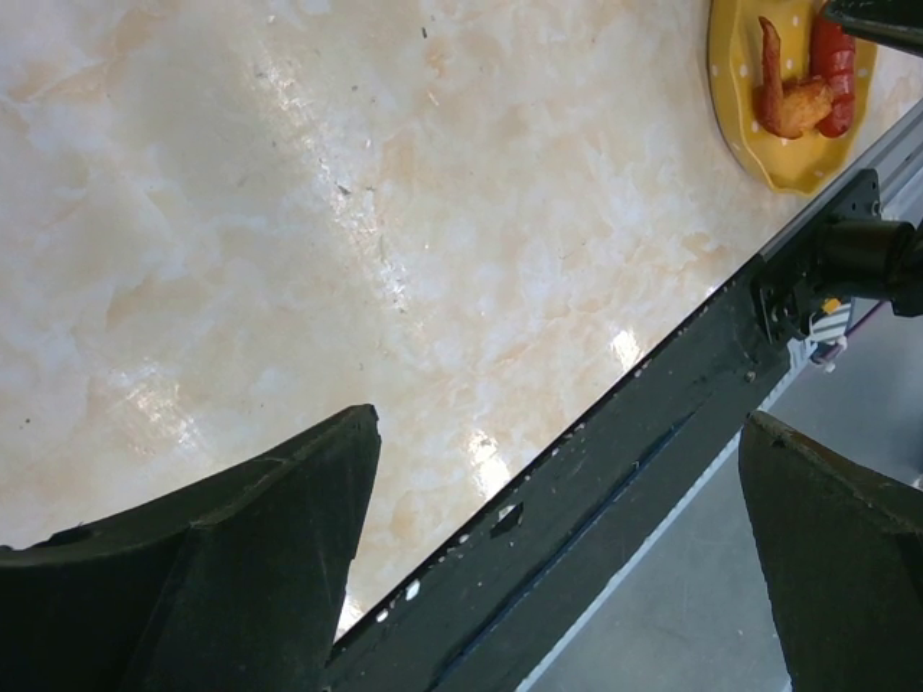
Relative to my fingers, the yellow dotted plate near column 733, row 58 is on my right.
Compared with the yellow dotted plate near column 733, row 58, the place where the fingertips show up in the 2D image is lower.
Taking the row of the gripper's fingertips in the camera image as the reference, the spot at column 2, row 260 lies above it.
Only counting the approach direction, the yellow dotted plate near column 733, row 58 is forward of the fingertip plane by 30.3 cm.
